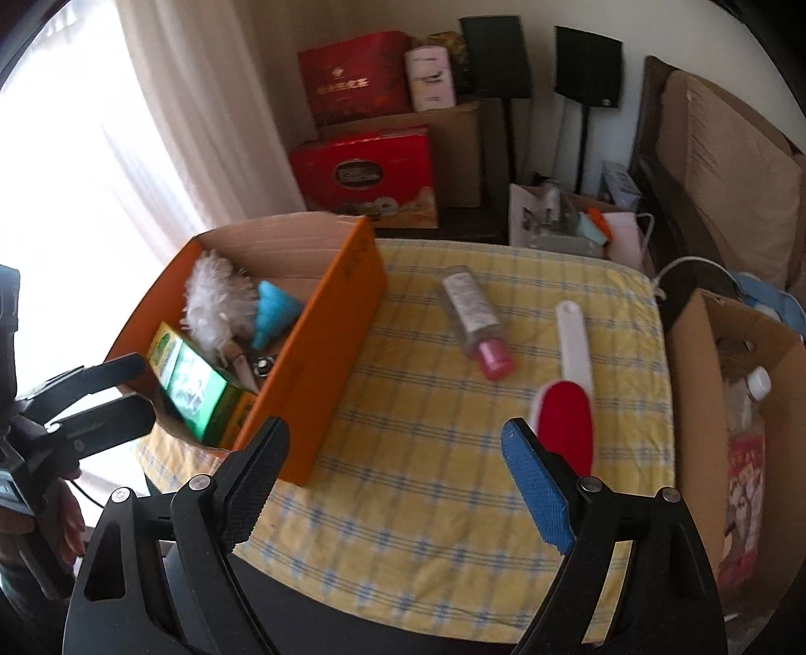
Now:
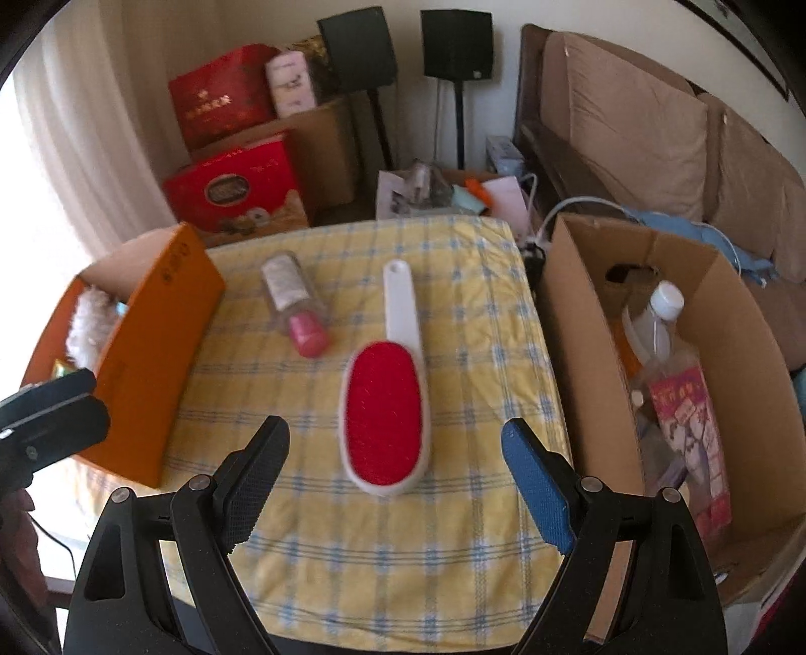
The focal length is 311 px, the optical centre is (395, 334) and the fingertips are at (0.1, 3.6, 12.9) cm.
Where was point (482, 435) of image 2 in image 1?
[622, 470]
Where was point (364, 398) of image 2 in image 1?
[550, 430]
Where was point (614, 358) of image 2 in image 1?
[724, 427]
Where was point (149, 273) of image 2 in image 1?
[333, 266]
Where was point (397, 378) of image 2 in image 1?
[576, 416]
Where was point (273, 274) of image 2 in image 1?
[457, 290]
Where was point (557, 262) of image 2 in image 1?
[688, 330]
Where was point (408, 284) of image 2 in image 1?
[580, 328]
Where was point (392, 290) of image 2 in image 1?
[566, 331]
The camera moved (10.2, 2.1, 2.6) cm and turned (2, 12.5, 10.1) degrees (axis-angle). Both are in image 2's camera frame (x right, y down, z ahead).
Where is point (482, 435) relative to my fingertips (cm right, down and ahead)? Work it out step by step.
Match in image 1: (622, 470)
Lens distortion: too large to triangulate
Depth ~ 19.5 cm
Right of the camera ~ 5.9 cm
Down from the camera ~ 6.8 cm
From the fingertips = (right, down, depth) - fingertips = (5.9, 6.8, 19.5) - (0.1, 3.6, 12.9) = (5.8, 3.2, 6.6) cm
Is that point where the fingertips would close? no
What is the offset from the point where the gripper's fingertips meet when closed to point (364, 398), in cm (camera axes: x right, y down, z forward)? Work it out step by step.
Match in image 1: (550, 430)
Lens distortion: too large to triangulate
Depth ~ 19.5 cm
Right of the camera = (x - centre x) * depth / focal length = (364 - 395) * 19.5 / 311 = -1.9 cm
Down from the camera = (y - centre y) * depth / focal length = (398 - 334) * 19.5 / 311 = 4.0 cm
From the fingertips = (right, down, depth) - fingertips = (-1.9, 4.0, 19.5) - (0.1, 3.6, 12.9) = (-2.0, 0.4, 6.6) cm
Is that point where the fingertips would close? no
